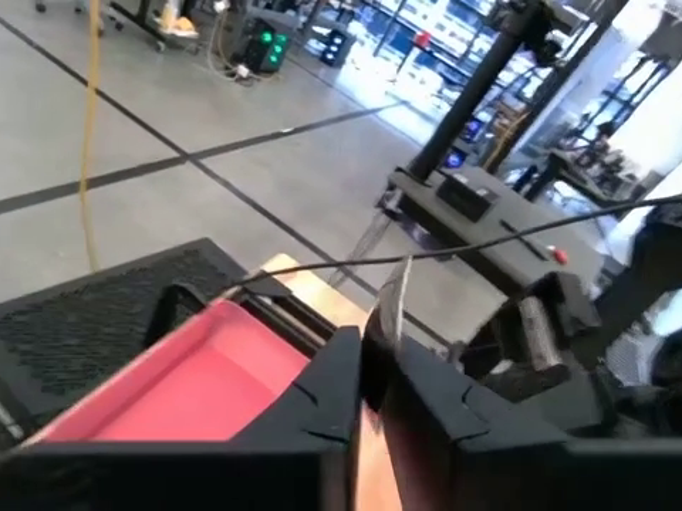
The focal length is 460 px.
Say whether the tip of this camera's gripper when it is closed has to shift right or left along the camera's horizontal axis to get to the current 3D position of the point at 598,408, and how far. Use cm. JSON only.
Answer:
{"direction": "right", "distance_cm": 11.0}

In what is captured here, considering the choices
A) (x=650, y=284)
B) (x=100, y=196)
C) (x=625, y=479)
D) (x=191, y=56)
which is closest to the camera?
(x=625, y=479)

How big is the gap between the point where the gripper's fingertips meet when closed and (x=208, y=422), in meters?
0.420

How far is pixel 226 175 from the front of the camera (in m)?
2.716

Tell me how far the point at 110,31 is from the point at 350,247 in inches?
106.01

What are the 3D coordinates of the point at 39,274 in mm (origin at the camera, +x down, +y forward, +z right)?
(66, 1537, -1047)

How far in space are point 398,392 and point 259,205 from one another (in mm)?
2617

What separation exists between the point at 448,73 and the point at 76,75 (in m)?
3.611

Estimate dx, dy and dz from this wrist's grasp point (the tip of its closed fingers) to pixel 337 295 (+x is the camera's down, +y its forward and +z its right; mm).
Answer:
(48, 667, -12)

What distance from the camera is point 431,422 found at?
0.067 m

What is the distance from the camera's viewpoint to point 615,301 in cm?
51.2

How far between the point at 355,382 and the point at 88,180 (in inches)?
91.79

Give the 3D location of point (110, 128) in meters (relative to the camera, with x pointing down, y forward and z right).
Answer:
(-0.707, 2.498, -1.286)

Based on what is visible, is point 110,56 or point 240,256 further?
point 110,56

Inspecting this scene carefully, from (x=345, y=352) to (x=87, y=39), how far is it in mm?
4027

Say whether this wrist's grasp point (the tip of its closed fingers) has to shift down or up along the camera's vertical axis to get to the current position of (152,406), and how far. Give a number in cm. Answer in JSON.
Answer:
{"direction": "down", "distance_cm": 13.3}

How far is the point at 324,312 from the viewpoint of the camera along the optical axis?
0.722m

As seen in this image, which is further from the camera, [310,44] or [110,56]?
[310,44]

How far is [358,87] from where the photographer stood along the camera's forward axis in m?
5.489

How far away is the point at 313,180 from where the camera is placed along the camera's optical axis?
3258 millimetres

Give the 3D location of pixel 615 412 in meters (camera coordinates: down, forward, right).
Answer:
(0.072, 0.213, 0.125)

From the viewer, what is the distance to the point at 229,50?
13.838ft

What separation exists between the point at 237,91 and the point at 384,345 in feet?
13.703

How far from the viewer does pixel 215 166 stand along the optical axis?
8.939ft

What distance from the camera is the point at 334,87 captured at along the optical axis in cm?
534.5

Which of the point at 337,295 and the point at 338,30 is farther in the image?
the point at 338,30

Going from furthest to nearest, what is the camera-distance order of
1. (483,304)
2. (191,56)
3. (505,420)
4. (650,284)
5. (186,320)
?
1. (191,56)
2. (483,304)
3. (186,320)
4. (650,284)
5. (505,420)
